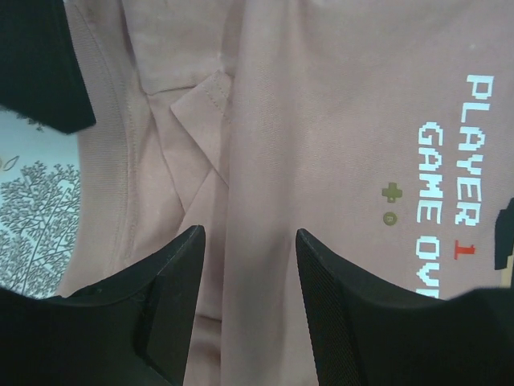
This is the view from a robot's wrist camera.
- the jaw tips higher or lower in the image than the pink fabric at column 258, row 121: Lower.
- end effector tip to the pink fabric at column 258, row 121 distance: 56 mm.
